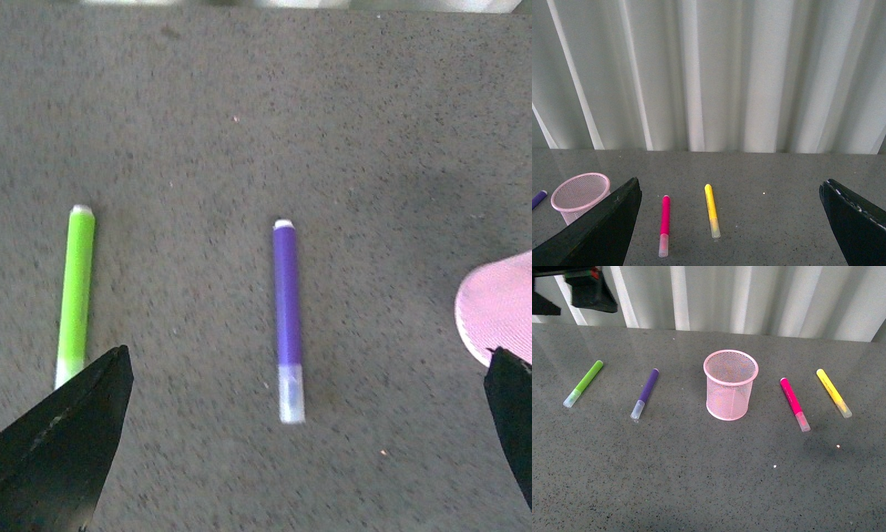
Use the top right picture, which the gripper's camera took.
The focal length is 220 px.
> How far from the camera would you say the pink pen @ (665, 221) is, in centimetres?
about 42.2 cm
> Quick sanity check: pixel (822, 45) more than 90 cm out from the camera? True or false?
false
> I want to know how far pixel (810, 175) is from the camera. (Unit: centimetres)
about 55.4 cm
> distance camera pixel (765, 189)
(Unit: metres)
about 0.512 m
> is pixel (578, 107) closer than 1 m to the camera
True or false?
true
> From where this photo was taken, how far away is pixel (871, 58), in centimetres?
about 53.8 cm
